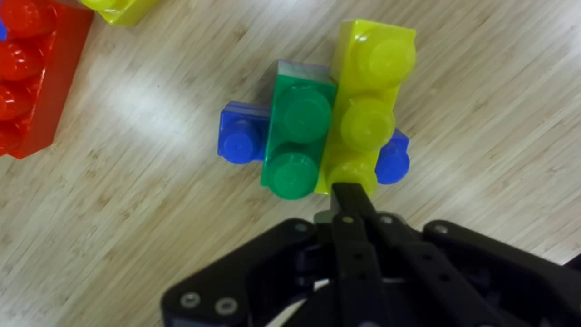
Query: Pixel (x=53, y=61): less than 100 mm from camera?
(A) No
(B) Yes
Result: A
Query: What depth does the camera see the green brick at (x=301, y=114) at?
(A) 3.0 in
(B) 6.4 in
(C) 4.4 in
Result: B
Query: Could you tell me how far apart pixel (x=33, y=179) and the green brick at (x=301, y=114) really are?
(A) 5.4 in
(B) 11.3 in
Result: B
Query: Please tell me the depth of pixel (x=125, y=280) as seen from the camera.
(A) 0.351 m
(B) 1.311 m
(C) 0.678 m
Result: A
